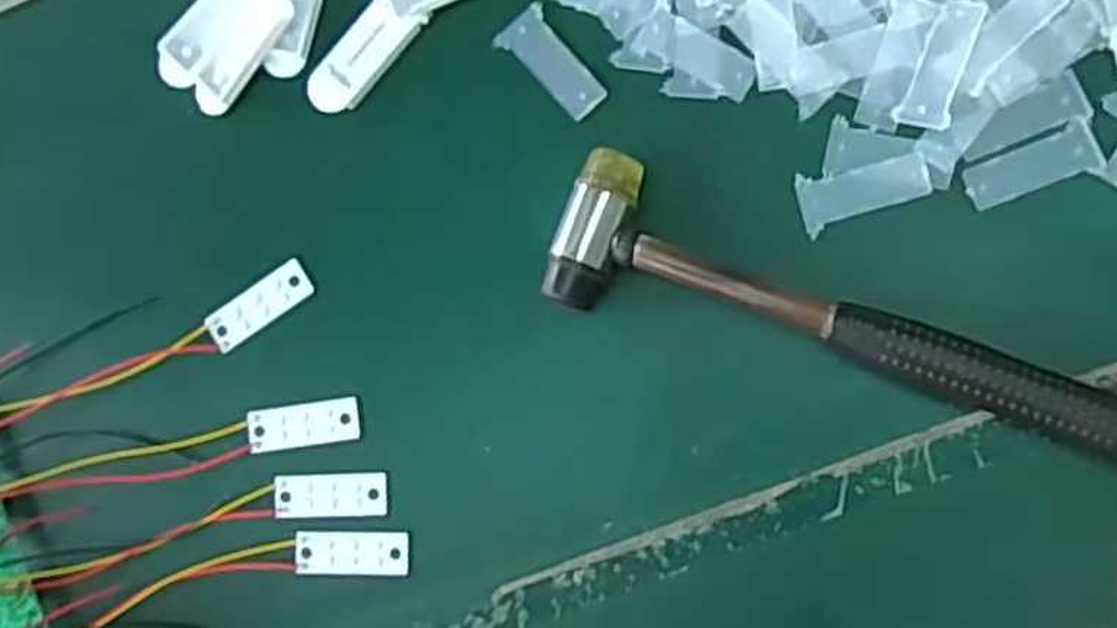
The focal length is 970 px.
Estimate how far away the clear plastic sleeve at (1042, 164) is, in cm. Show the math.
Edge pixels: (970, 200), (1098, 142)
True span ~ 5.2 cm
Span in pixels = sqrt((1098 - 970)**2 + (200 - 142)**2) = 141 px
Depth = focal length * true span / span in pixels = 970 * 5.2 / 141 = 35.8 cm
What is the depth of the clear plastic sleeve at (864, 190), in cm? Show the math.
Edge pixels: (799, 209), (931, 178)
True span ~ 5.1 cm
Span in pixels = sqrt((931 - 799)**2 + (209 - 178)**2) = 136 px
Depth = focal length * true span / span in pixels = 970 * 5.1 / 136 = 36.4 cm
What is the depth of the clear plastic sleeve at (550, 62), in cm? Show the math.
Edge pixels: (513, 20), (594, 111)
True span ~ 4.8 cm
Span in pixels = sqrt((594 - 513)**2 + (111 - 20)**2) = 122 px
Depth = focal length * true span / span in pixels = 970 * 4.8 / 122 = 38.2 cm
